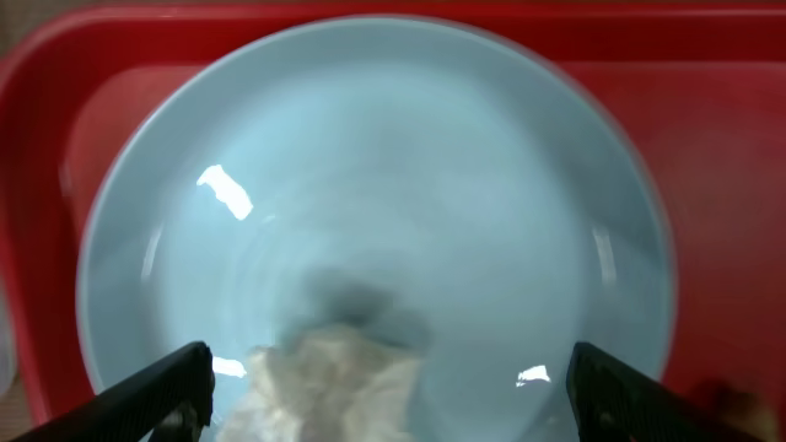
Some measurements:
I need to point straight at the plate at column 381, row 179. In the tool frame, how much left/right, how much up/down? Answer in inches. 0.1 in to the left, then 1.0 in up
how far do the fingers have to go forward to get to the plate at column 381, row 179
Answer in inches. 2.3 in
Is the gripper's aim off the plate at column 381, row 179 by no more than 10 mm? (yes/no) no
